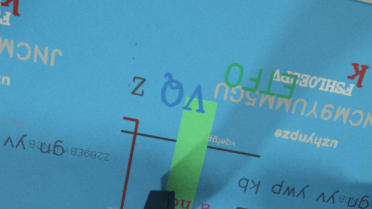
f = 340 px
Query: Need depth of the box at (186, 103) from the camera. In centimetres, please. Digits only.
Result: 11.2
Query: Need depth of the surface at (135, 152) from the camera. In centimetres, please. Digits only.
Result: 11.6
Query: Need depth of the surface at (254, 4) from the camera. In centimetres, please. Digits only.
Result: 10.4
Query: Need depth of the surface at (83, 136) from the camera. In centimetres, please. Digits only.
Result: 11.4
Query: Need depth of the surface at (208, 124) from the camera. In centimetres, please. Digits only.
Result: 11.4
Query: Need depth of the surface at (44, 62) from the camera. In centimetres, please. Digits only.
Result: 10.7
